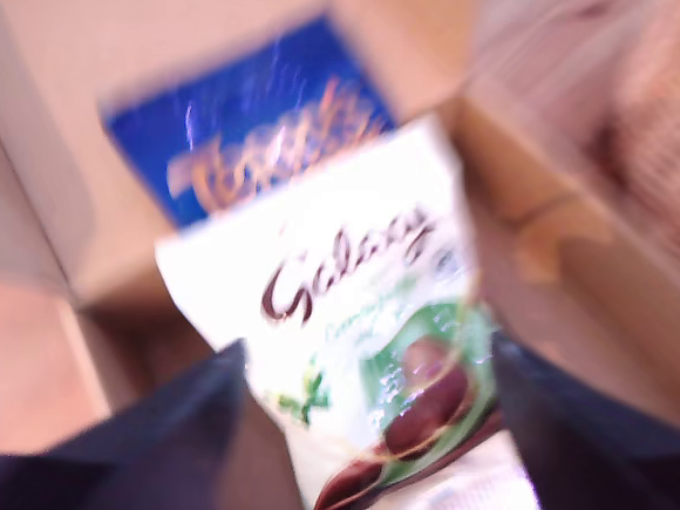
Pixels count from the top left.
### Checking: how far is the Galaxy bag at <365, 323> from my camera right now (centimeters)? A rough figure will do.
~20 centimeters

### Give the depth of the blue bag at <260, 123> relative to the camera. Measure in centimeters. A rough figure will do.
~22 centimeters

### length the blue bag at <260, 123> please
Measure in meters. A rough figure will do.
~0.10 meters

